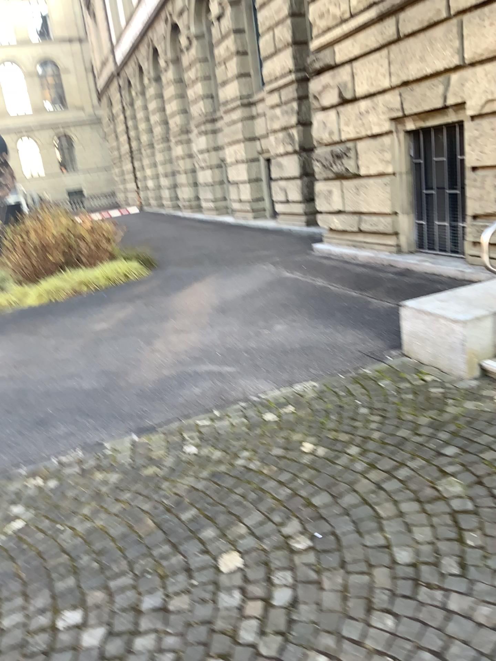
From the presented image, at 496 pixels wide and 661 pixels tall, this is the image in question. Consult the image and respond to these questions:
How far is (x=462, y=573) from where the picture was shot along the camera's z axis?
2.05 meters

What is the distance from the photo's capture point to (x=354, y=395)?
12.0ft

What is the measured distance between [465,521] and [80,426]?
2.54 m

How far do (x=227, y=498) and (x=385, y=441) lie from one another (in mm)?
933

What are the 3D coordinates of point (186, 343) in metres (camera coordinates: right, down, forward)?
(-0.54, 0.18, 4.86)

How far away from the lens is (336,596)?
6.64 ft

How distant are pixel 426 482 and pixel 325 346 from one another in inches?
78.4

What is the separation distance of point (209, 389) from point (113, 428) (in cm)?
74

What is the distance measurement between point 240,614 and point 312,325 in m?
3.20

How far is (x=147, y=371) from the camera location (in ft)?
14.5

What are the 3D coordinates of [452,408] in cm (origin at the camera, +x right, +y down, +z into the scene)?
(123, 51, 329)

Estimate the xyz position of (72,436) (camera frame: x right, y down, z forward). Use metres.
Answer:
(-1.17, 0.76, 3.67)

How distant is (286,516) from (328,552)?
31 centimetres

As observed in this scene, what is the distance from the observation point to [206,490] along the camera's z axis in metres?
2.81

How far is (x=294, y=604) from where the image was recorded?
2.01 metres

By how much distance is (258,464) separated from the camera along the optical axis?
9.79 feet

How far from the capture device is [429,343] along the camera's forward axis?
3873 mm

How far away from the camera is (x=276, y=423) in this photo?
3.41 meters
